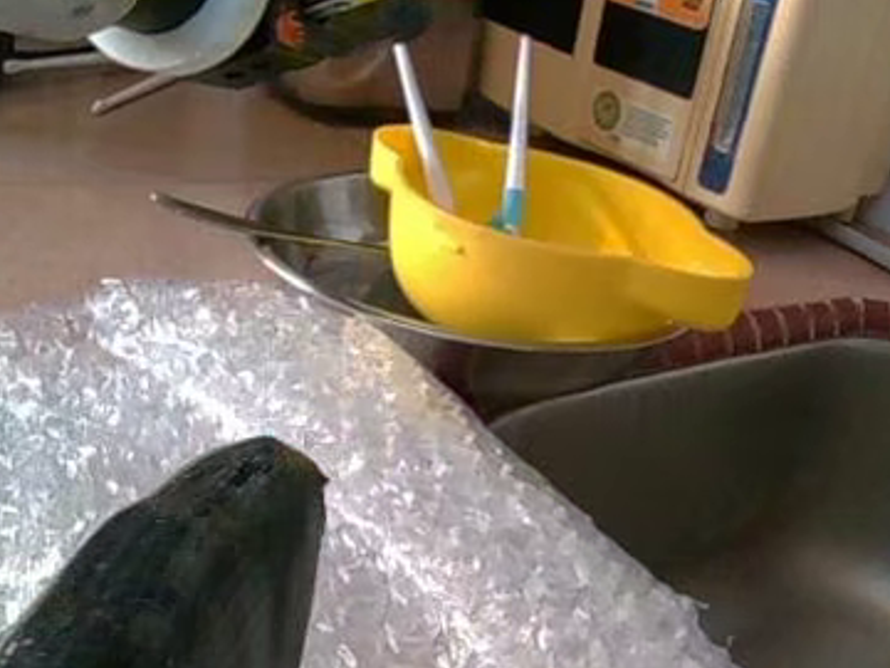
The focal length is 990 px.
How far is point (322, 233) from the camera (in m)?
0.377
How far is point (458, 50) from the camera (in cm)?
57.6
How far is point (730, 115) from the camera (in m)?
0.473
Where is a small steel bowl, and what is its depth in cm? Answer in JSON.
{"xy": [498, 377], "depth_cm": 32.4}
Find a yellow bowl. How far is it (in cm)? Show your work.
Position in the image: (614, 263)
Endpoints: (389, 218), (742, 295)
Size in pixels = √((742 − 389)² + (295 − 218)²) = 361 px
True size ≈ 11.6 cm
Distance from the camera = focal length × true size ÷ size in pixels = 990 × 11.6 ÷ 361 = 31.8 cm
